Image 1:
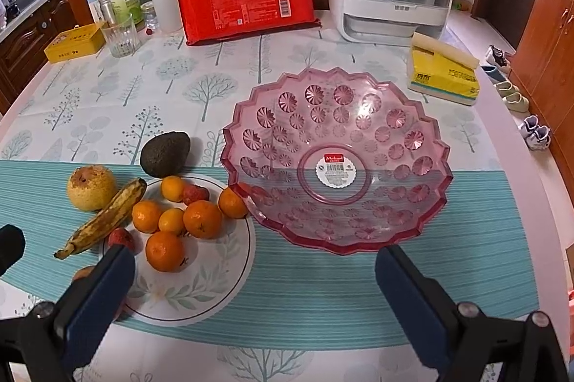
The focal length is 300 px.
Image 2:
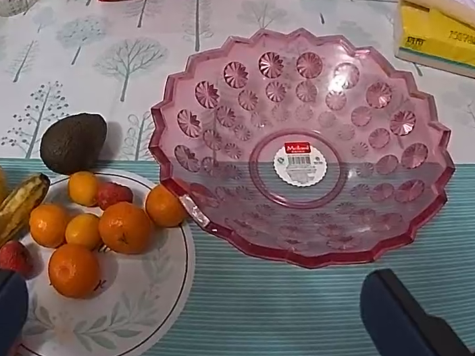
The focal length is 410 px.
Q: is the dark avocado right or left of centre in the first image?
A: left
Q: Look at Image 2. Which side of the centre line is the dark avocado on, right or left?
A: left
